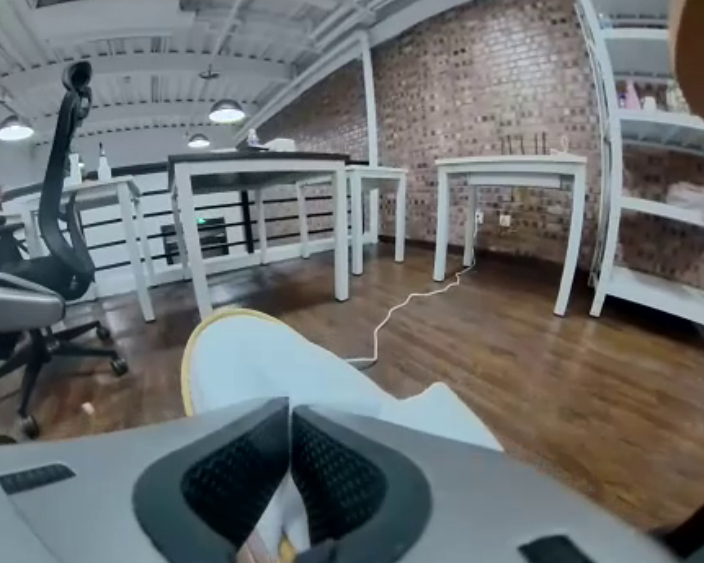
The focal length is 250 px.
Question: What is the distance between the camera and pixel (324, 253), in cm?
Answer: 245 cm.

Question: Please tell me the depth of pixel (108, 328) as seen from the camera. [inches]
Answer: 35 in.

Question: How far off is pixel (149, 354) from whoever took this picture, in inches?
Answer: 30 in.

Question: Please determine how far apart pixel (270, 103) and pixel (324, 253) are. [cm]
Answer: 353 cm.

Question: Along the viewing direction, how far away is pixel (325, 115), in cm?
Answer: 312 cm.

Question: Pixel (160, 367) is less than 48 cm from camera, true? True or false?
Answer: False.

